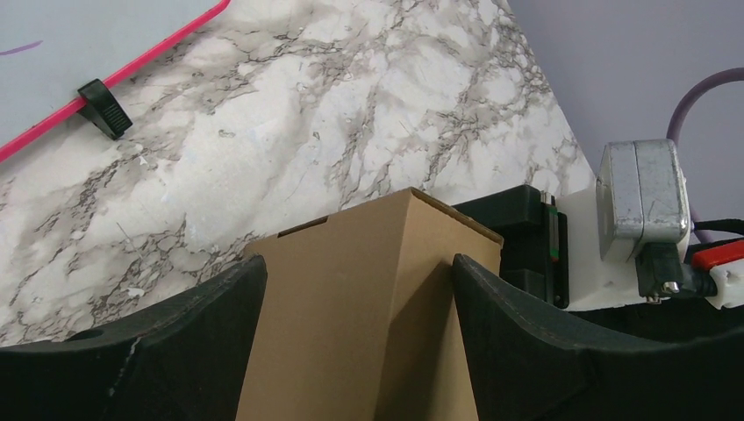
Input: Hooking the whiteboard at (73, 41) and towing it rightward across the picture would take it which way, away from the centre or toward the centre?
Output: Toward the centre.
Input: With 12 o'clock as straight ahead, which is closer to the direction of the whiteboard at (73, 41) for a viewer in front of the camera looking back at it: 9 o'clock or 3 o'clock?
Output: 3 o'clock.
